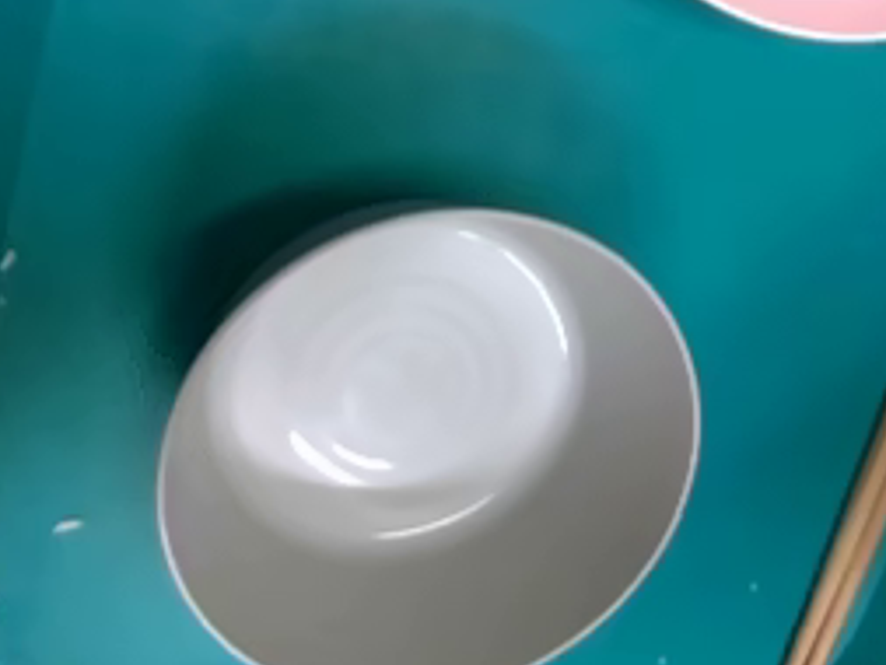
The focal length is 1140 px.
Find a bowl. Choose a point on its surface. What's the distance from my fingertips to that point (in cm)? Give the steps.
Where the fingertips would meet: at (504, 655), depth ≈ 9.5 cm
Bowl: at (428, 453), depth ≈ 29.5 cm
Forward = object depth − fingertip depth = 29.5 − 9.5 = 20.0 cm
Right of the fingertips ≈ -2.2 cm
Down from the fingertips ≈ 1.8 cm
Total distance = √(forward² + right² + down²) = √(20.0² + (-2.2)² + 1.8²) = 20.2 cm
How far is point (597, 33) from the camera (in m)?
0.274
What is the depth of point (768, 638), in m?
0.359
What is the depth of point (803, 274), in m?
0.317
